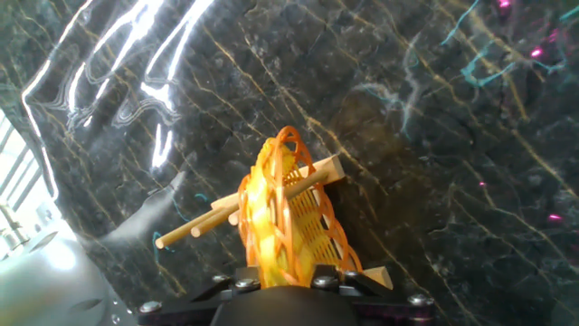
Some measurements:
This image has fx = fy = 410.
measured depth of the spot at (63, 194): 592 mm
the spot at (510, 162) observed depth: 310 mm
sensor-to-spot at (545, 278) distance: 318 mm
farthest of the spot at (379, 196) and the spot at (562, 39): the spot at (379, 196)
